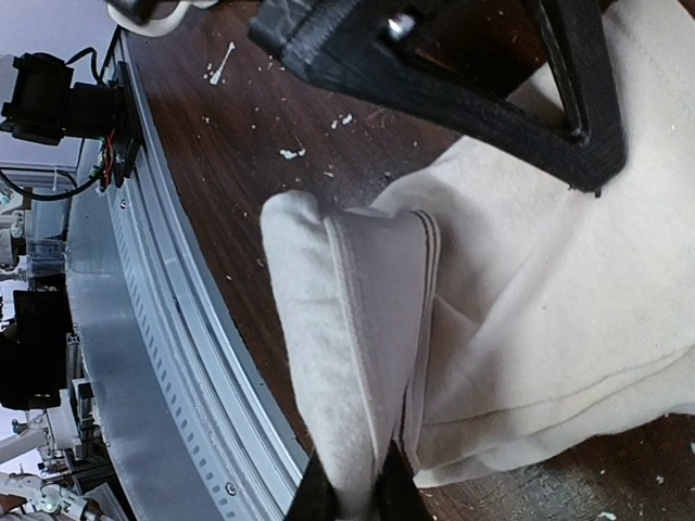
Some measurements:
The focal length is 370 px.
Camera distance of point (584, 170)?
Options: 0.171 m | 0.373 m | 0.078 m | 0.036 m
0.078 m
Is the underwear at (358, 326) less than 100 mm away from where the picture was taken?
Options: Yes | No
Yes
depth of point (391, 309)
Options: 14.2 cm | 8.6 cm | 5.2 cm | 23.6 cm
8.6 cm
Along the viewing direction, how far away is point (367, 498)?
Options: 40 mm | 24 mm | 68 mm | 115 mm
68 mm
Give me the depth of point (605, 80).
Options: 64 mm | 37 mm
64 mm
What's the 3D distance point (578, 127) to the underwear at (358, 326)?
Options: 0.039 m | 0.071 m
0.071 m
